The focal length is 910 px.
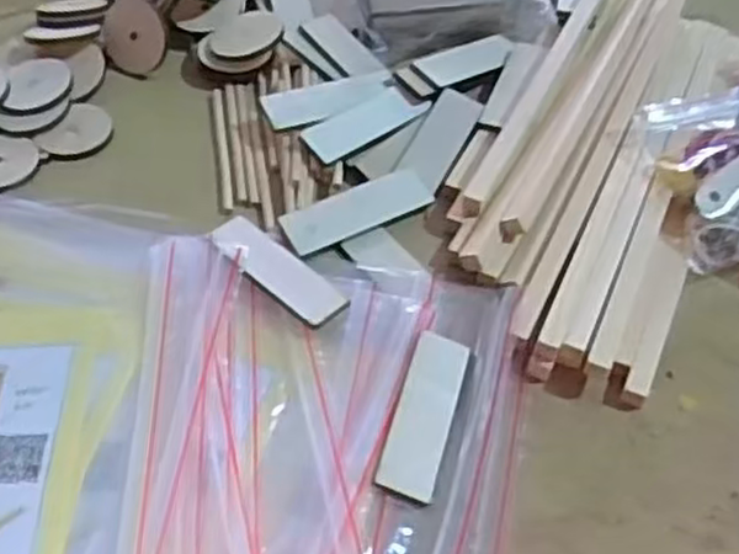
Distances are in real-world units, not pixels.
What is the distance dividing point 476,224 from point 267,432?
0.149 metres

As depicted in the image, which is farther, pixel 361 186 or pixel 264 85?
pixel 264 85

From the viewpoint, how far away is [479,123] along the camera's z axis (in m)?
0.503

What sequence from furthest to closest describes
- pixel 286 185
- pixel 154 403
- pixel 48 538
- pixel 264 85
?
pixel 264 85
pixel 286 185
pixel 154 403
pixel 48 538

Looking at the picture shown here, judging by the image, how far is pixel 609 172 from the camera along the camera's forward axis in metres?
0.468

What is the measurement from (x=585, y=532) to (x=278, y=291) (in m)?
0.171

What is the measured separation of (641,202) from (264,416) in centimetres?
21.5

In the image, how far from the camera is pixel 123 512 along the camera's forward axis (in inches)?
13.80

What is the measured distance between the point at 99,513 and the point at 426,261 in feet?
0.636

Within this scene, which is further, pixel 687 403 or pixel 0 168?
pixel 0 168

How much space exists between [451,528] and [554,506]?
0.044 metres

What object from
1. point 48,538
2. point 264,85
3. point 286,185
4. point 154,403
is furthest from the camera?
point 264,85

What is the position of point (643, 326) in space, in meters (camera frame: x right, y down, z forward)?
(0.122, 0.022, 0.415)

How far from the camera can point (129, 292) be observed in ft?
1.389

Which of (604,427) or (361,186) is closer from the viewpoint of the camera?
(604,427)

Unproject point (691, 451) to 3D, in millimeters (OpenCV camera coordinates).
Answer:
(136, 74, 392)

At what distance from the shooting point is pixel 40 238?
0.452 metres

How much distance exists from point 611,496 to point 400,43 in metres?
0.298

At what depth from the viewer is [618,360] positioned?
40.2 cm

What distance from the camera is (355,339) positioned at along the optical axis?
0.413 m

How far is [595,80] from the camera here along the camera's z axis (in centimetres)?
51.5

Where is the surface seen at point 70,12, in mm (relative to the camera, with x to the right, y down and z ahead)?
(-182, -161, 551)

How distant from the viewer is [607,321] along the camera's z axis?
0.410m
